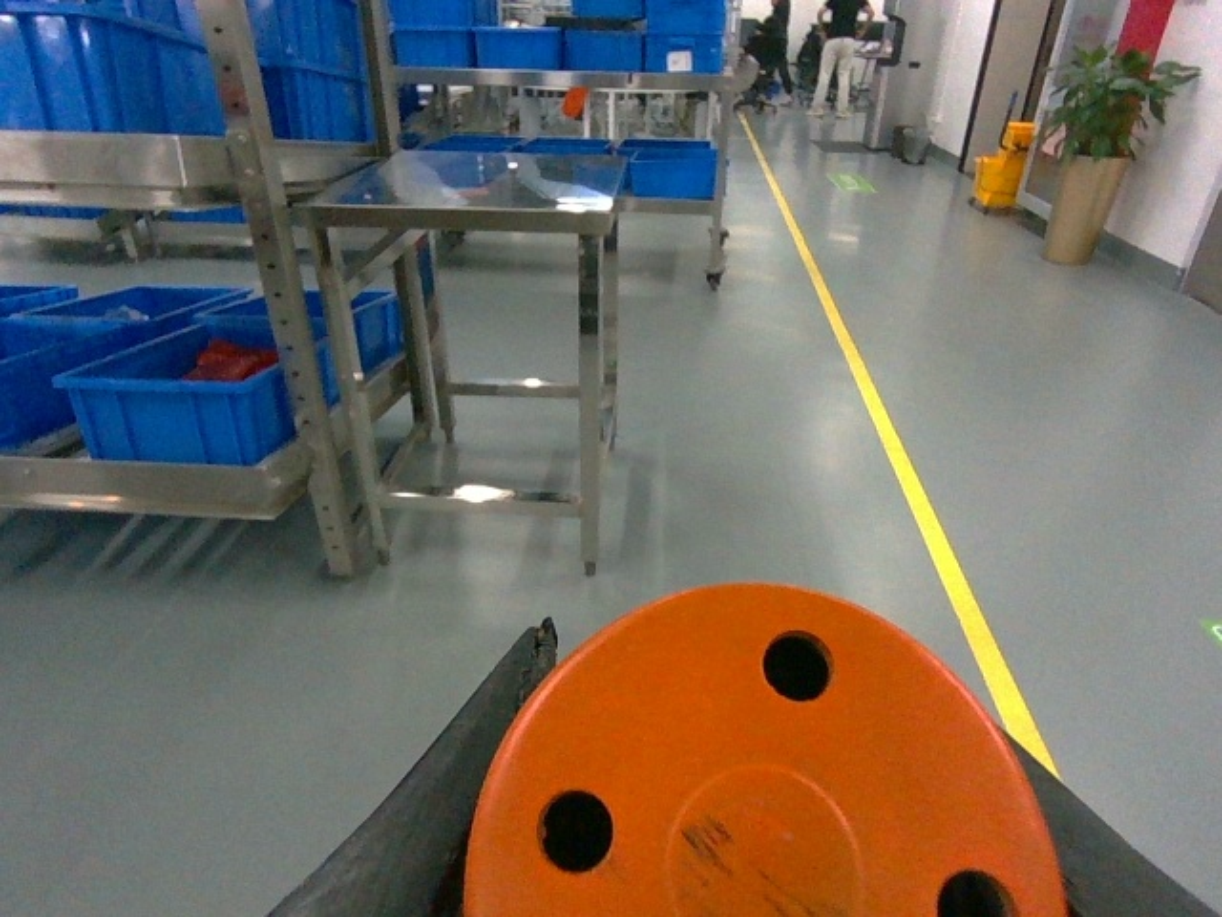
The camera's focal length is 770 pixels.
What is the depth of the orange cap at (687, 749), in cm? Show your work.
Real span ≈ 4.6 cm
Edge pixels: (497, 749), (1012, 749)
Span in pixels = 1012 - 497 = 515 px
Distance from the camera = focal length · real span / span in pixels = 770 · 4.6 / 515 = 6.9 cm
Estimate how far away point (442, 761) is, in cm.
7.0
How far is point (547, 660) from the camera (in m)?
0.106
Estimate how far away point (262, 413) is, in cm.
139.0
